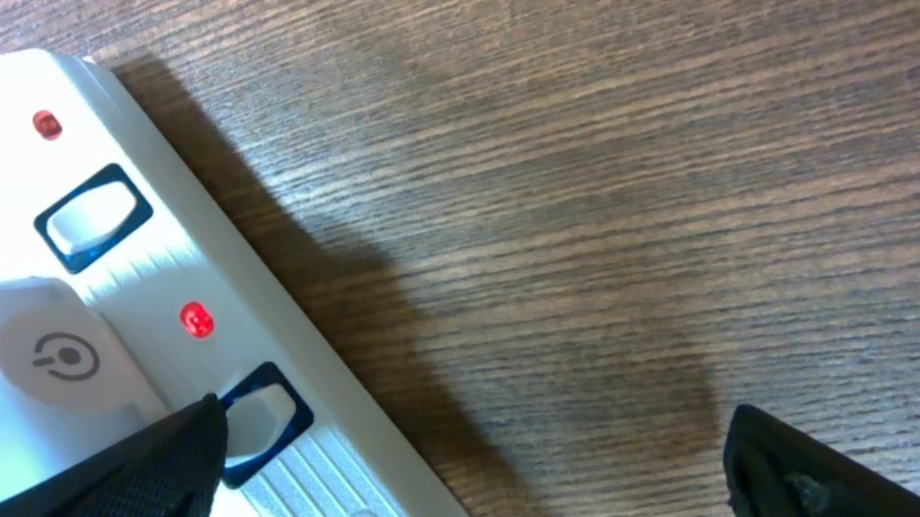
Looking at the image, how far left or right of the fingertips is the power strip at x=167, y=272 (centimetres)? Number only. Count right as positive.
-6.1
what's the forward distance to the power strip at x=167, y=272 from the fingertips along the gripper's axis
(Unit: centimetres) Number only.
1.8
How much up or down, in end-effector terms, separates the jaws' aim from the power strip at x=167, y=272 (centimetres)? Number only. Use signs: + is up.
+2.2
